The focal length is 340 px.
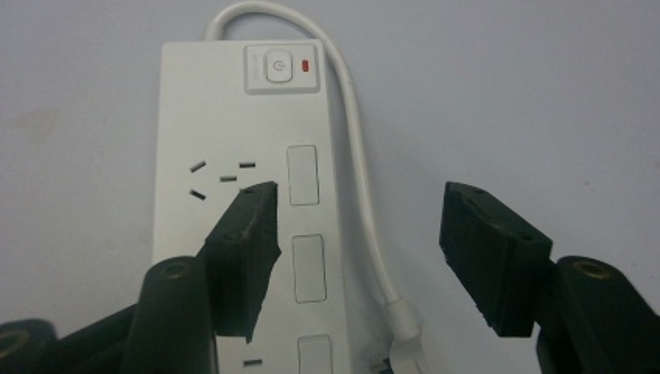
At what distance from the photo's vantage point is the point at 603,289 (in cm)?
6.0

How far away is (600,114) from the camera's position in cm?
21.3

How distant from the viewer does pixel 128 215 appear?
6.97 inches

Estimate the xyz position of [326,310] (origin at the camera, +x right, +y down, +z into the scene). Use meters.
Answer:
(-0.001, 0.055, 0.151)

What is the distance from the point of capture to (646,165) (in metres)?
0.208

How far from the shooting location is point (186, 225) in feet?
0.508

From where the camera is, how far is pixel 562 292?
0.204 feet

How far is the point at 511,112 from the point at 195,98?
18.4cm

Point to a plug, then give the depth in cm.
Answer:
(400, 328), 15.3 cm

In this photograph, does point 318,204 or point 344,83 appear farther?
point 344,83

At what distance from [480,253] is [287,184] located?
0.101m

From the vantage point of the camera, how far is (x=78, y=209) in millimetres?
176

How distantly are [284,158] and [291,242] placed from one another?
1.61 inches

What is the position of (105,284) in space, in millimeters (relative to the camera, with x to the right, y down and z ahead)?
(-113, 49, 169)

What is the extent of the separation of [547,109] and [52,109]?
0.958 ft

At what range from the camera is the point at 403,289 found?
180 mm

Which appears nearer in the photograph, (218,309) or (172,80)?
(218,309)
